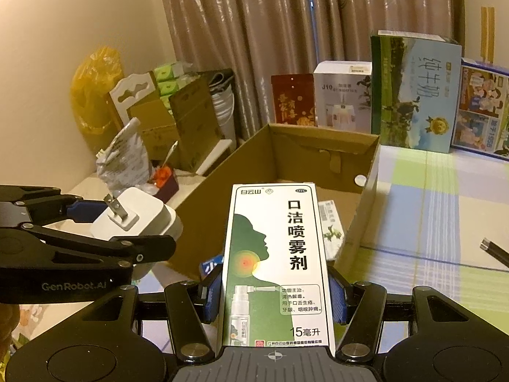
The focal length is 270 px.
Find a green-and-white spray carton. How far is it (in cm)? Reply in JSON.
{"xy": [277, 267], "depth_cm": 12.7}
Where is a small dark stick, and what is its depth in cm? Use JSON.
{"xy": [499, 254], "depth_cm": 33.0}
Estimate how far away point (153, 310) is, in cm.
8.3
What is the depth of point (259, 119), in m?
1.762
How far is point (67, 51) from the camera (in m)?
1.026
